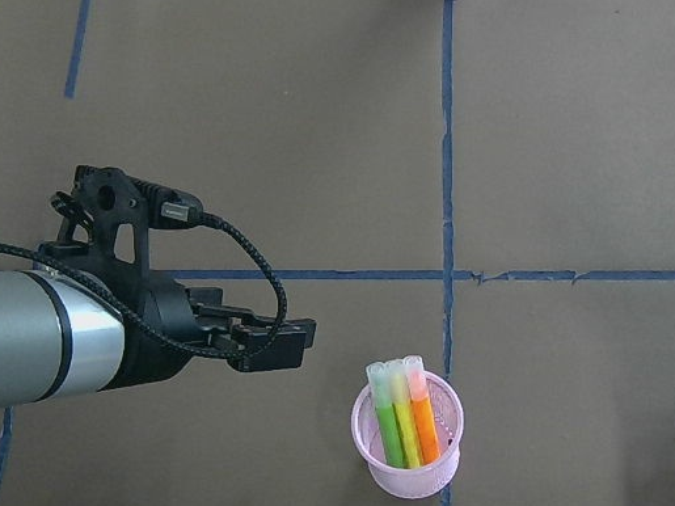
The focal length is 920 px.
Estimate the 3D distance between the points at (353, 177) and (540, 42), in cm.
26.2
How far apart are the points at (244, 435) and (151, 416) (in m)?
0.092
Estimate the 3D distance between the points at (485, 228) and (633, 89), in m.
0.233
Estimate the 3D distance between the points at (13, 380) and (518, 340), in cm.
48.8
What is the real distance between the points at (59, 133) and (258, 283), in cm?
28.4
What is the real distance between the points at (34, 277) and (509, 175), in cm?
53.8
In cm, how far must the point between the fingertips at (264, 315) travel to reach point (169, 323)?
14.5
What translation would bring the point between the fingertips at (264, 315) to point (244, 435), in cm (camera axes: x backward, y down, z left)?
-12.2, 10.1, 4.5
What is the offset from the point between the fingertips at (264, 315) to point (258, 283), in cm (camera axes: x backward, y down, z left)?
-16.7, -4.3, 4.2
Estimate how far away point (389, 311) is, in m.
0.886
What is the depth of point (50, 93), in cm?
97.3
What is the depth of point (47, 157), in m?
0.941
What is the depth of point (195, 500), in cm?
82.0
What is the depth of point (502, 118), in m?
0.966
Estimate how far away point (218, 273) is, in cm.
89.7
